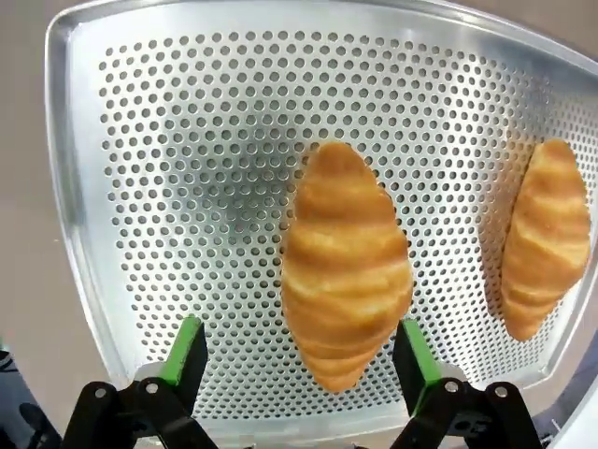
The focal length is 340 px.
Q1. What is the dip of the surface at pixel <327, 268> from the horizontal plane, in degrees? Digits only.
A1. 25

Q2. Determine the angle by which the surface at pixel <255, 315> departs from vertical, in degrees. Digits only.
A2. 89

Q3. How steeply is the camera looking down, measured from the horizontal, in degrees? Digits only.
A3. 69

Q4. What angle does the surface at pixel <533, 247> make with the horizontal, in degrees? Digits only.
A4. 60

